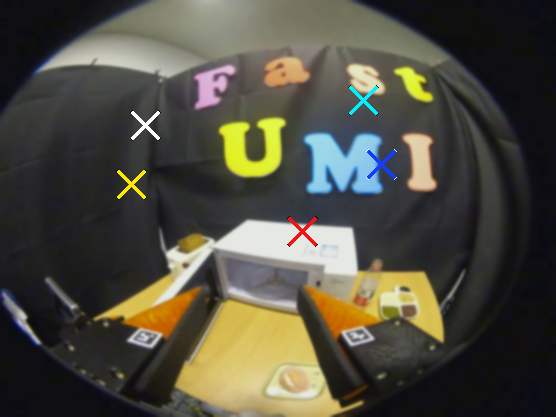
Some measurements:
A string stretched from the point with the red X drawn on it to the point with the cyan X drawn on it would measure 73.1 centimeters.
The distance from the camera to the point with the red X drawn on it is 63.2 centimeters.
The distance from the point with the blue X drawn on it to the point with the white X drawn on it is 127.4 centimeters.
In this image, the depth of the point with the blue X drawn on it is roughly 71.4 centimeters.
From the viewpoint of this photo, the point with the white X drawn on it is 78.9 centimeters away.
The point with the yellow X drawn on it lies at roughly 79.0 centimeters from the camera.
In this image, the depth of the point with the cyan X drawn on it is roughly 66.1 centimeters.
